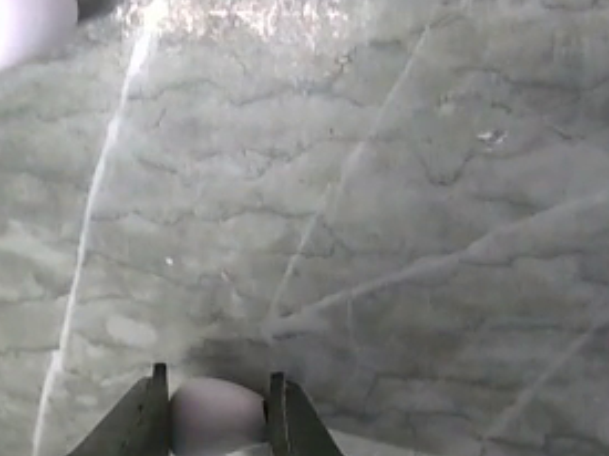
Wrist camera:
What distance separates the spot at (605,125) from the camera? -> The camera is 11.0 centimeters from the spot at (605,125).
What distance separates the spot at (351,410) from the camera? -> The camera is 14.7 centimeters from the spot at (351,410).
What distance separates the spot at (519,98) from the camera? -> The camera is 11.2 centimeters from the spot at (519,98).
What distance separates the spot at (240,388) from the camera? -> The camera is 14.9 centimeters from the spot at (240,388).
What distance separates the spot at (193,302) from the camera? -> The camera is 14.6 centimeters from the spot at (193,302).
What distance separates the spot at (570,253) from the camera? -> The camera is 12.0 centimeters from the spot at (570,253).
